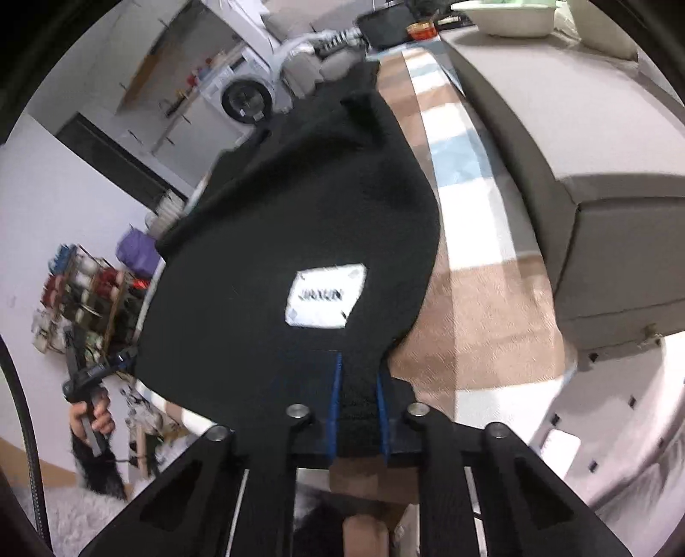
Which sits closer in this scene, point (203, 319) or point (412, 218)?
point (412, 218)

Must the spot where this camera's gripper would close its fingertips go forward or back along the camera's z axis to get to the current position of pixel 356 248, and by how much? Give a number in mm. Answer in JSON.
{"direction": "forward", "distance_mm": 47}

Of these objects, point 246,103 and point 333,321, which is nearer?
point 333,321

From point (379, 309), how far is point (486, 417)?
0.269ft

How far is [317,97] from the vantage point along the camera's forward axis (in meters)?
0.388

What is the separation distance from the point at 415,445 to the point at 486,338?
6.7cm

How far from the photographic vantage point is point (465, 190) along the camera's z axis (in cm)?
15.1

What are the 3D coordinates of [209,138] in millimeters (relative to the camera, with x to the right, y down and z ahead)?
(-1508, -1674, 2078)

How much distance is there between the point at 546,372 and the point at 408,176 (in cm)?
15.2

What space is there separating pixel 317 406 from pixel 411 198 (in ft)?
0.473

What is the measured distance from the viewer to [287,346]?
0.170 m

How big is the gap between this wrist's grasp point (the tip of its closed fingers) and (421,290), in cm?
5.6

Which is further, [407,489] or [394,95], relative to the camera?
[394,95]

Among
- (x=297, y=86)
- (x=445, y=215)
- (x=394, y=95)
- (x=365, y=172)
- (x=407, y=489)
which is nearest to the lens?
(x=407, y=489)

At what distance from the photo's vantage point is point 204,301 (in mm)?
258

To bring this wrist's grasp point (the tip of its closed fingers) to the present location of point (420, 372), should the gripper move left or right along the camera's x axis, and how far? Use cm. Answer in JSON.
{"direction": "right", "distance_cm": 3.3}

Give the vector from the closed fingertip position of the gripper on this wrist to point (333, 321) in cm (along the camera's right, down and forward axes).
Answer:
(-1.3, -2.2, 3.2)

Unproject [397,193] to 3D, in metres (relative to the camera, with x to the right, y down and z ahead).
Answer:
(0.032, -0.075, 0.177)

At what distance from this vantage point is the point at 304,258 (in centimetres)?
19.9

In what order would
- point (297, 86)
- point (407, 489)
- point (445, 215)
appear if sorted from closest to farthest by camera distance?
point (407, 489)
point (445, 215)
point (297, 86)

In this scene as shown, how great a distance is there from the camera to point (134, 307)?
1.341 meters

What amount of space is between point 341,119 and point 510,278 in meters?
0.212

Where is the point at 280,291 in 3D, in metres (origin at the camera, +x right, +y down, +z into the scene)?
(-0.056, -0.004, 0.197)

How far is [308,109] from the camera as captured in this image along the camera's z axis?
14.61 inches

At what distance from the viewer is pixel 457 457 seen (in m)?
0.059

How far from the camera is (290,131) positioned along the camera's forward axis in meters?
0.359

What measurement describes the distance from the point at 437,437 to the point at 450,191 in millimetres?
150
